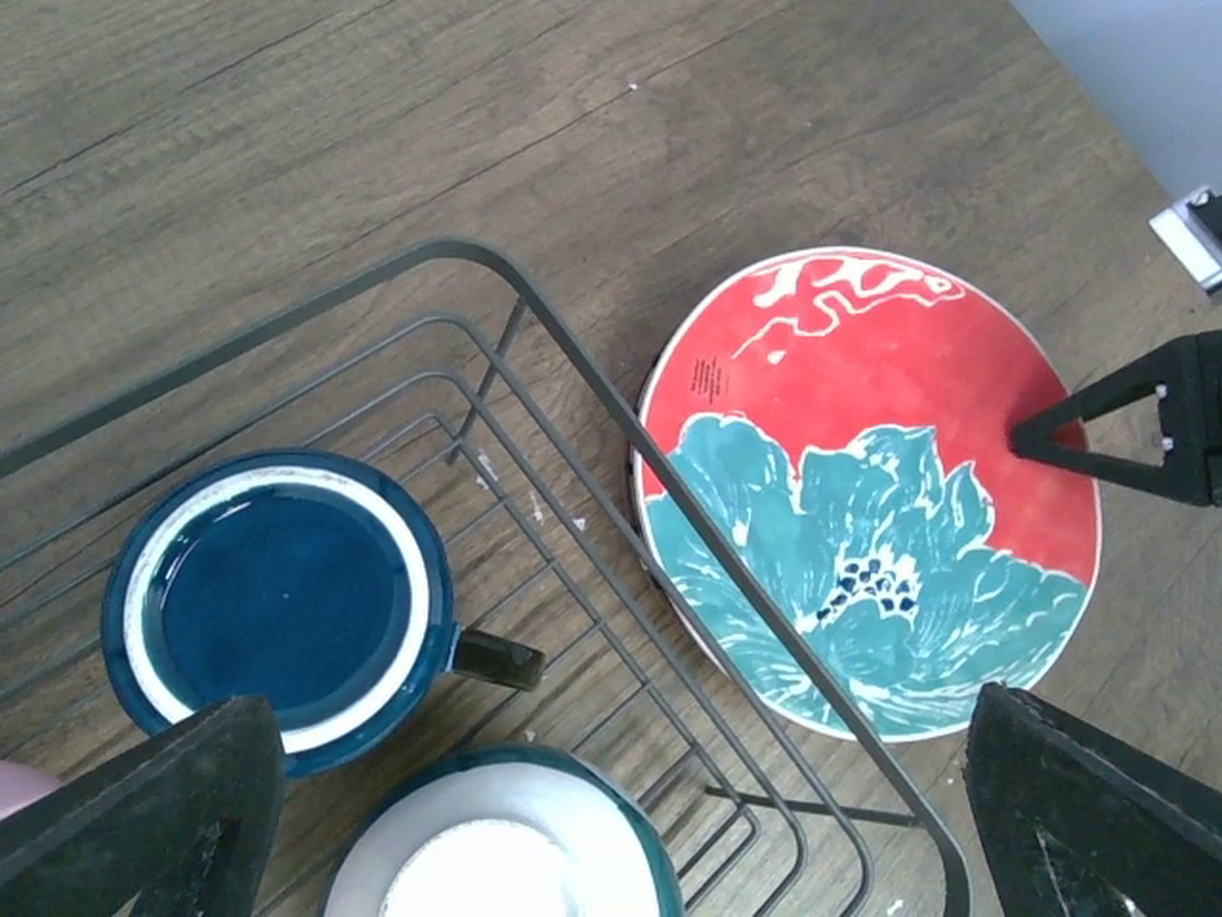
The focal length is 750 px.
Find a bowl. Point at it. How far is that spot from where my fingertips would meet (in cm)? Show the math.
Where the fingertips would meet: pixel (623, 737), depth ≈ 9.5 cm
Bowl: pixel (497, 868), depth ≈ 19.9 cm
Ahead = object depth − fingertip depth = 19.9 − 9.5 = 10.4 cm
Right of the fingertips ≈ -3.3 cm
Down from the fingertips ≈ 7.3 cm
Distance = √(ahead² + right² + down²) = √(10.4² + (-3.3)² + 7.3²) = 13.1 cm
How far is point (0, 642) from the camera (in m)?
0.252
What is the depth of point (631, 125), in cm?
38.7
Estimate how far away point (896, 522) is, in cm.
33.8
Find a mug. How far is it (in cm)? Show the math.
Position in the image: (275, 602)
Opposite edges: (244, 455), (360, 753)
Size in the image = √((360 − 244)² + (753 − 455)²) = 320 px
True size ≈ 8.0 cm
Distance from the camera = focal length × true size / size in the image = 750 × 8.0 / 320 = 18.8 cm
